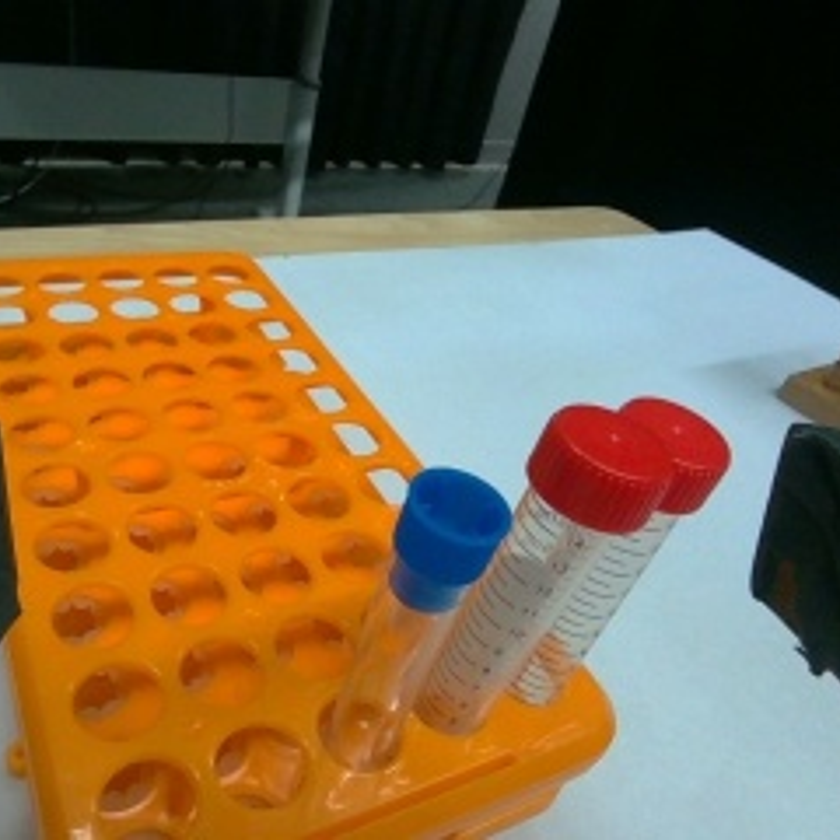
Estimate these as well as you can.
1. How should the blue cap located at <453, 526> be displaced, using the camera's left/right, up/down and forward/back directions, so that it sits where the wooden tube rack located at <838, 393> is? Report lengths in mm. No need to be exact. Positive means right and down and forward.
259, -30, 287
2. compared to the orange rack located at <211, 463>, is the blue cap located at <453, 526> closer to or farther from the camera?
closer
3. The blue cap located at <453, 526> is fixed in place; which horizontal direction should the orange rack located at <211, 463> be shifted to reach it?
right
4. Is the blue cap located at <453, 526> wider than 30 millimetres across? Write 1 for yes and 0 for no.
0
